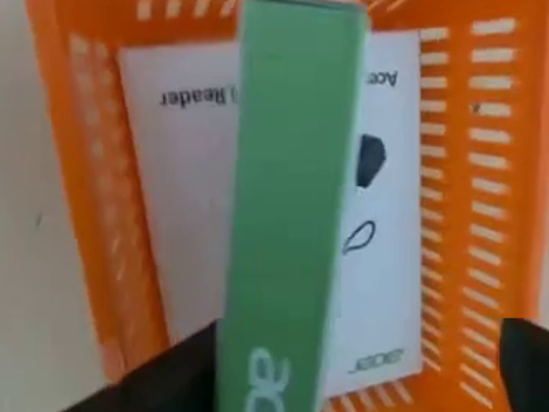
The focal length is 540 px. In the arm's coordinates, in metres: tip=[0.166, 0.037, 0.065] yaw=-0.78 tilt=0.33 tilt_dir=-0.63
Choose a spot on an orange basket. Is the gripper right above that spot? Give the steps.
Orange basket: pixel (93, 196)
Where the gripper would land: (274, 236)
Gap right in the picture ≈ -0.051 m
Gap up in the picture ≈ 0.030 m
Picture right, in the arm's axes = (cos(yaw), sin(yaw)) = (cos(-0.78), sin(-0.78)) = (0.711, -0.703)
Picture up, in the arm's axes = (-sin(yaw), cos(yaw)) = (0.703, 0.711)
Move = gap right × picture right + gap up × picture up = -0.051 × (0.711, -0.703) + 0.030 × (0.703, 0.711) = (-0.015, 0.057) m
Target = tip + move = (0.166, 0.037) + (-0.015, 0.057) = (0.151, 0.094) m
Length of the move = √((-0.015)² + 0.057²) = 0.059 m
Lined up (within 0.02 m)? 0.059 ≥ 0.02, so no
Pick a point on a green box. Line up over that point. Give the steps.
Green box: pixel (289, 246)
Where the gripper would land: (274, 236)
Gap right in the picture ≈ -0.025 m (measured in the arm's xy plane; from this camera angle, the point appears right of the landing spot)
Gap up in the picture ≈ 0.031 m
Picture right, in the arm's axes = (cos(yaw), sin(yaw)) = (cos(-0.78), sin(-0.78)) = (0.711, -0.703)
Picture up, in the arm's axes = (-sin(yaw), cos(yaw)) = (0.703, 0.711)
Move = gap right × picture right + gap up × picture up = -0.025 × (0.711, -0.703) + 0.031 × (0.703, 0.711) = (0.004, 0.040) m
Target = tip + move = (0.166, 0.037) + (0.004, 0.040) = (0.170, 0.077) m
Length of the move = √(0.004² + 0.040²) = 0.040 m
Already lined up (within 0.02 m)? 0.040 ≥ 0.02, so no
